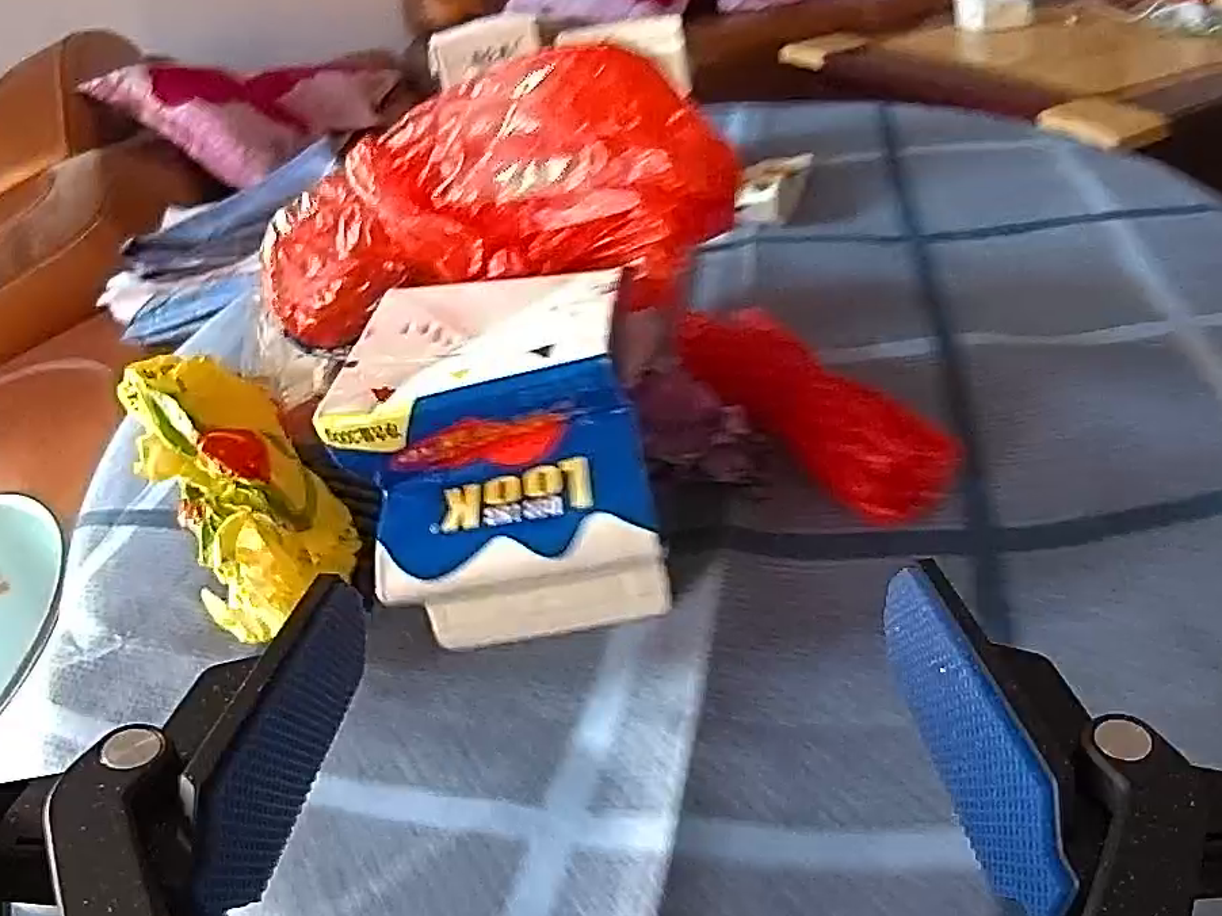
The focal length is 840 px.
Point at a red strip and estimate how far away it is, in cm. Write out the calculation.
Pixel: (824, 427)
Endpoints: (783, 453), (838, 373)
Span in the image = √((838 - 783)² + (453 - 373)²) = 97 px
Real span ≈ 3.1 cm
Distance from the camera = focal length · real span / span in the image = 840 · 3.1 / 97 = 26.8 cm
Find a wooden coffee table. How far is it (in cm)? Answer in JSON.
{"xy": [1100, 53], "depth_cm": 121.3}
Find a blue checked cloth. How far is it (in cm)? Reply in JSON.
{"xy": [1100, 449], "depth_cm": 23.8}
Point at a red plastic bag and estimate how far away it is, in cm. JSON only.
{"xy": [519, 190], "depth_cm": 22.6}
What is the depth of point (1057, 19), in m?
1.442
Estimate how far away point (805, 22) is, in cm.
206.5
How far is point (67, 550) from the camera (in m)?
0.304
